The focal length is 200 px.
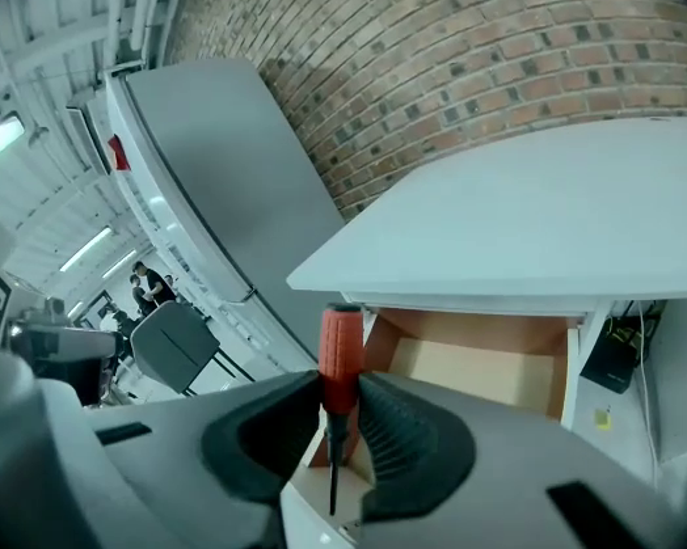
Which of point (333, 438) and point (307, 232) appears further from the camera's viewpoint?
point (307, 232)

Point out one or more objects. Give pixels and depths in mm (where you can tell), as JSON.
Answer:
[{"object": "drawer", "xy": [493, 370]}, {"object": "screwdriver", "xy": [338, 351], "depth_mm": 95}]

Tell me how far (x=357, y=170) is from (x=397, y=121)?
0.788 ft

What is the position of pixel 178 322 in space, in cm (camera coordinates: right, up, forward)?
(-91.1, -27.4, 88.2)

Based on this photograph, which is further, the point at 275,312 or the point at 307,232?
the point at 307,232

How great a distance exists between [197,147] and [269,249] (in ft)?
1.340

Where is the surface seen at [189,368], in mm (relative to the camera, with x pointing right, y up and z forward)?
(-890, -553, 899)

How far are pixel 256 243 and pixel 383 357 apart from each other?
513mm

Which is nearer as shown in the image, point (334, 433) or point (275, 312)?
point (334, 433)

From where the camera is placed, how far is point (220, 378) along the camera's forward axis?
148.1 cm

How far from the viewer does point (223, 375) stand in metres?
1.495

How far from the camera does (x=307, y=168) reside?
764mm

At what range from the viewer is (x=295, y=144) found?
0.717 metres

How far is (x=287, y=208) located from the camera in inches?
27.40

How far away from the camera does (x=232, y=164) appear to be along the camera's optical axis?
1.768 feet

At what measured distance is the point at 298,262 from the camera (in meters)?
0.731

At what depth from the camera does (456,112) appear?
1.300 ft

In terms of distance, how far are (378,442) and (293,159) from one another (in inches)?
34.07
